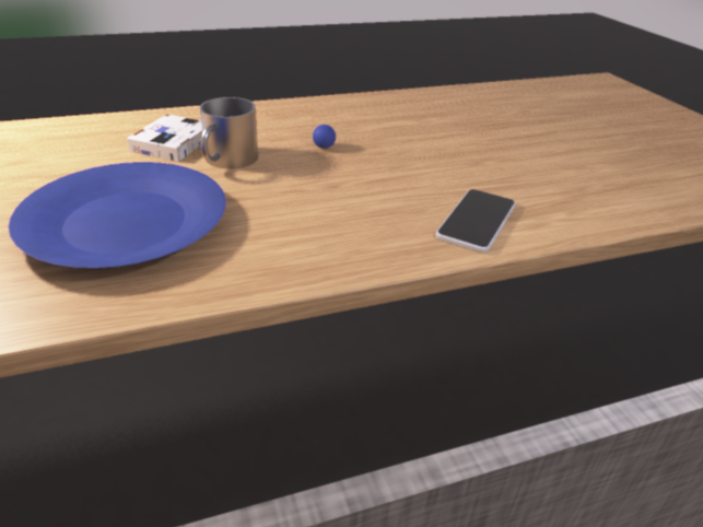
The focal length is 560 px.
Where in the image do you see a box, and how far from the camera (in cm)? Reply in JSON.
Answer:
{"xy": [167, 138], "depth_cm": 89.2}

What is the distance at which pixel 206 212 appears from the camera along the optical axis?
28.92 inches

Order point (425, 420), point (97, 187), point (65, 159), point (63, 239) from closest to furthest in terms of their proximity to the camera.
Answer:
point (63, 239)
point (97, 187)
point (65, 159)
point (425, 420)

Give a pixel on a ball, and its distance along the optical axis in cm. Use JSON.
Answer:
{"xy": [324, 136], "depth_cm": 91.8}

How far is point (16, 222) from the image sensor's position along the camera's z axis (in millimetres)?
679

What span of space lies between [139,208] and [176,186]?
0.066 meters

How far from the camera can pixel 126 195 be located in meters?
0.781

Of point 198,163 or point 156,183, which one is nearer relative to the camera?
point 156,183

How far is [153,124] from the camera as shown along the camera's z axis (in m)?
0.935

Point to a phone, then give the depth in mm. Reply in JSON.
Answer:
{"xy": [476, 220], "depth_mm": 764}

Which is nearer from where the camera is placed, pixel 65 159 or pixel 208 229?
pixel 208 229

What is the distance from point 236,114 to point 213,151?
86 millimetres

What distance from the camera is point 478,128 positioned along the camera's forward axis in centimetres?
104.8

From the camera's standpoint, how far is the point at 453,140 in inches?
39.29

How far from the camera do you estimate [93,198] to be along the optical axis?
768mm

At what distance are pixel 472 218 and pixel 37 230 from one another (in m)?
0.560

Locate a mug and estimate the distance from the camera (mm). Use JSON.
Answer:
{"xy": [229, 132], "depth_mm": 835}

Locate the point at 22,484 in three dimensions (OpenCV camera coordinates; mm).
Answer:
(-794, 534, 1334)

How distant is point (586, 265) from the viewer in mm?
2208

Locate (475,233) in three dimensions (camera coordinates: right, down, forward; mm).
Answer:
(161, -39, 737)

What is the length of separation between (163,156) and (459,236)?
48.4 centimetres
